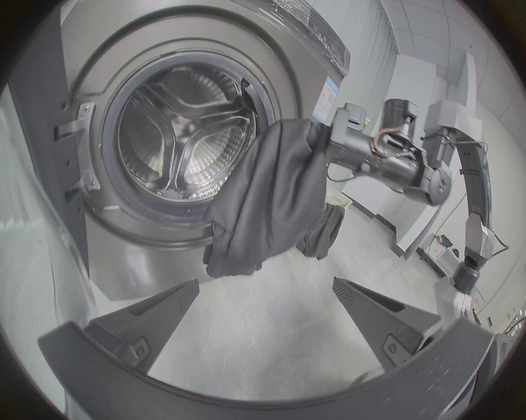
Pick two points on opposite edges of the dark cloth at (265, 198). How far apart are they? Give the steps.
True size ≈ 15.4 cm
Endpoints: (231, 174), (308, 229)
Size in pixels = sqrt((308 - 231)^2 + (229 - 174)^2) = 95 px
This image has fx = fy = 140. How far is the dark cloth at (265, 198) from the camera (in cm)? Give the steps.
Distance = focal length * true size / size in pixels = 140 * 15.4 / 95 = 22.7 cm
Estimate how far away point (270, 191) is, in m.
0.21
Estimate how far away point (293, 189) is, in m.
0.20
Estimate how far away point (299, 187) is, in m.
0.19
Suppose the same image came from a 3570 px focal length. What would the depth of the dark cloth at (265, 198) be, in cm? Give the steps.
Distance = focal length * true size / size in pixels = 3570 * 15.4 / 95 = 578.7 cm
